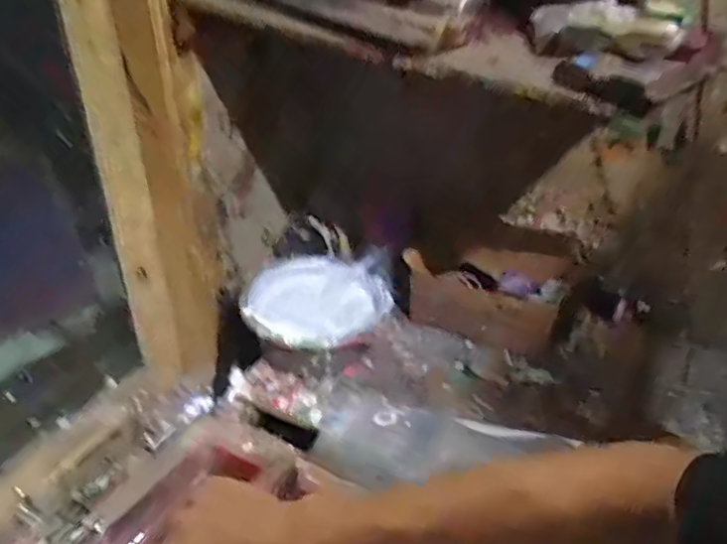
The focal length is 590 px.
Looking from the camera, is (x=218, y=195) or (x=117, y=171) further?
(x=218, y=195)

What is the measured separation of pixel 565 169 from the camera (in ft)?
2.610

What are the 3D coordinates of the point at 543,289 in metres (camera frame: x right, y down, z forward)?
(0.266, 0.026, 0.867)

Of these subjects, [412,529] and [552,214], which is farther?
[552,214]

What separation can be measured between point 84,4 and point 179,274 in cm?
36.6

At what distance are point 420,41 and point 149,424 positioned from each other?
1.591ft

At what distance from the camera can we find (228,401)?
29.18 inches

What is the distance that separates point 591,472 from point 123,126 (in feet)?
2.176

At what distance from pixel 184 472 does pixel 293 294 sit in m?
0.280

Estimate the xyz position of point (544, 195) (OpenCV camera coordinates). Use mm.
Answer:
(263, -112, 853)

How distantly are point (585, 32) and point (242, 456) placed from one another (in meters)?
0.522

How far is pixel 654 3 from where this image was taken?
601 mm

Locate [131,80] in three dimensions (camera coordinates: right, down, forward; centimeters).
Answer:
(-28.8, -23.8, 73.0)

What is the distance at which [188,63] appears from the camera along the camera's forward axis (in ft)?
2.384

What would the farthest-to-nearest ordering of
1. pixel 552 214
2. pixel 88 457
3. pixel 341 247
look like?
pixel 341 247 > pixel 552 214 > pixel 88 457

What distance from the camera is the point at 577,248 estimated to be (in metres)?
0.854

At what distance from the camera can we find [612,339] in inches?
28.69

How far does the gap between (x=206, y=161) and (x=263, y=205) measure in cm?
12.5

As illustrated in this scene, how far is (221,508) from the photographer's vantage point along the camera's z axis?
0.434 meters

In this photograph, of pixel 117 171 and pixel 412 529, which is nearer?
pixel 412 529

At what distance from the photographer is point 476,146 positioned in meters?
0.748

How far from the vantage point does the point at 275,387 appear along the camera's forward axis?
2.501 feet

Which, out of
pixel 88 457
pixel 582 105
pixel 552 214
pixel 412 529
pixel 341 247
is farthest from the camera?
pixel 341 247
